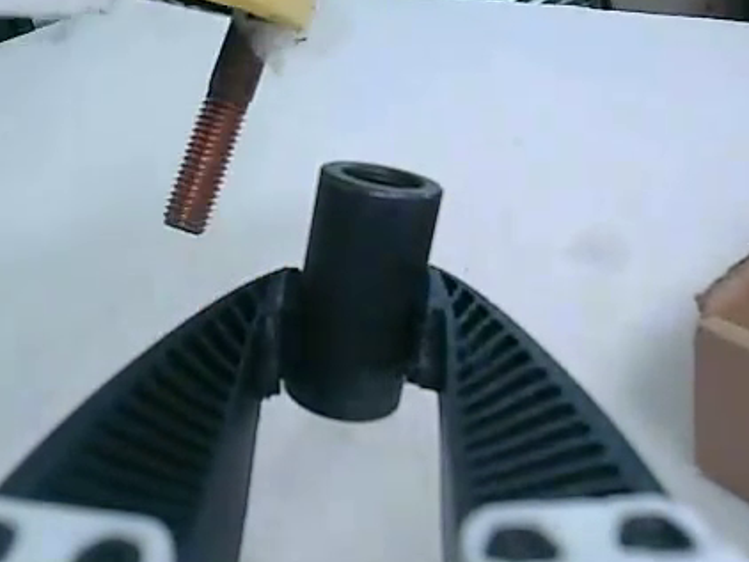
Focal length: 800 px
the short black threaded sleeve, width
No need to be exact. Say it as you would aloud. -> two centimetres
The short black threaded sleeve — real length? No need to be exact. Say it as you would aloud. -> four centimetres
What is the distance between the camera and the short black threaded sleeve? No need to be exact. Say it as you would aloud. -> twelve centimetres
